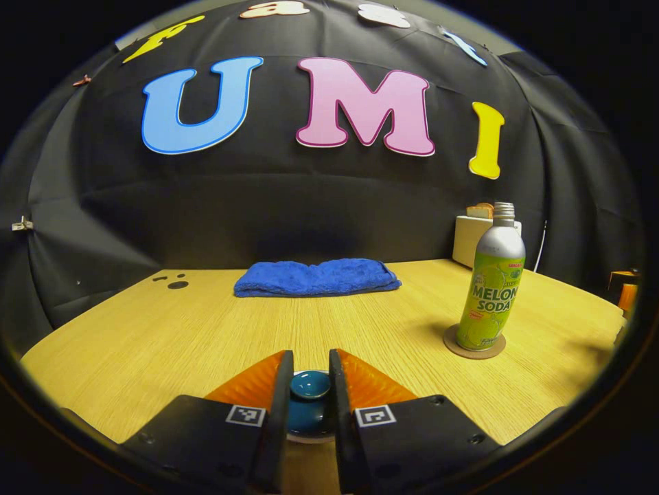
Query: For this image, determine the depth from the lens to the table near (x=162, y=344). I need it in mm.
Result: around 210 millimetres
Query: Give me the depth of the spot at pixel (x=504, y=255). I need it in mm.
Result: around 175 millimetres
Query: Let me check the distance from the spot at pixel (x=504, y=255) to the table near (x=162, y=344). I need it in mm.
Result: around 432 millimetres
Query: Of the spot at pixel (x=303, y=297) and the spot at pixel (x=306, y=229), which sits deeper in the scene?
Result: the spot at pixel (x=306, y=229)
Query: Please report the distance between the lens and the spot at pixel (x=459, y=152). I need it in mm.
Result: around 548 millimetres
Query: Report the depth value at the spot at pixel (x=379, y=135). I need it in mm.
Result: around 502 millimetres
